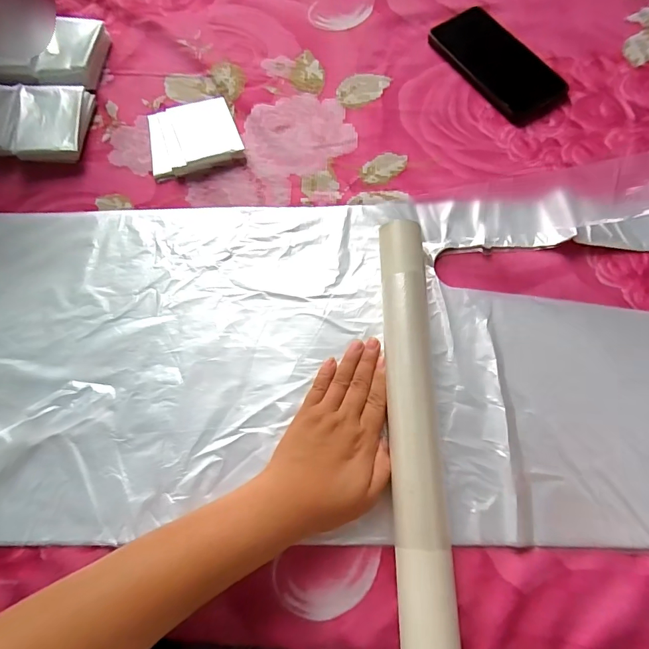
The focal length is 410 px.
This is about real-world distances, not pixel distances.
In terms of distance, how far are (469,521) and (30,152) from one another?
54.7 cm

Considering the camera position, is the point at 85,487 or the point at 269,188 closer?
the point at 85,487

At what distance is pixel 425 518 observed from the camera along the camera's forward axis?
0.291 metres

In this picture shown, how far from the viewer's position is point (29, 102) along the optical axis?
17.06 inches

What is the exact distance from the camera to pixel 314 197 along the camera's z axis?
42.6cm

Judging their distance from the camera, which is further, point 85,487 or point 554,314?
point 554,314

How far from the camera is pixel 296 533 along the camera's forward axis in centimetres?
28.4

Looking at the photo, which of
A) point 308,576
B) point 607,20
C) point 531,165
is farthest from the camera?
point 607,20

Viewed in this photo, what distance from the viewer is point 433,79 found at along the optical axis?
0.469 metres

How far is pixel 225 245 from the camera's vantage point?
1.331 ft

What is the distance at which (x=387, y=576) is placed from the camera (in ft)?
1.017

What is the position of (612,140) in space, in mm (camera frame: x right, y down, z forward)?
(300, -192, 430)

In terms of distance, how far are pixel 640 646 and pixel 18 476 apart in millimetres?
485

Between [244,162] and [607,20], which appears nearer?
[244,162]

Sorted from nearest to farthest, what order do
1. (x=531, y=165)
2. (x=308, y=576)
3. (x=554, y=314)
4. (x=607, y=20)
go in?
(x=308, y=576) < (x=554, y=314) < (x=531, y=165) < (x=607, y=20)

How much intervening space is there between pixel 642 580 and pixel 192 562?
1.033ft

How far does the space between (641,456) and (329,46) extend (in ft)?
1.734

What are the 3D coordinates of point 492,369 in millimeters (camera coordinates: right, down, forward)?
(143, 39, 352)

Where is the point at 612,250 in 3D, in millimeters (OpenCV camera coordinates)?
(273, -70, 390)

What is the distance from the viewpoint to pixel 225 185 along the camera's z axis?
43.3 cm

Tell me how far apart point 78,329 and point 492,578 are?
401 millimetres

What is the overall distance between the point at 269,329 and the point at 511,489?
0.780 feet

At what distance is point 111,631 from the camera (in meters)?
0.232
